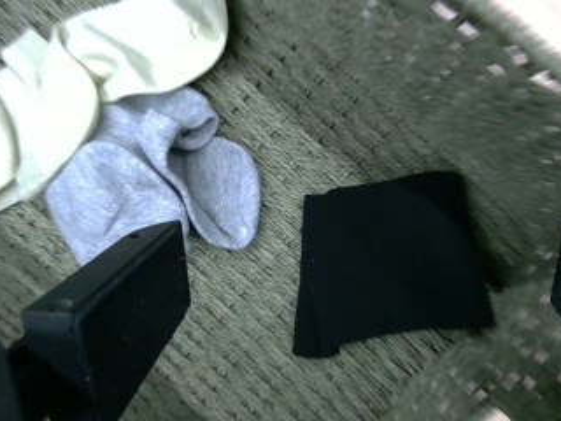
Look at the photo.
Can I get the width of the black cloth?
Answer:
3.7 inches
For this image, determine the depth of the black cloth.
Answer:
7.8 inches
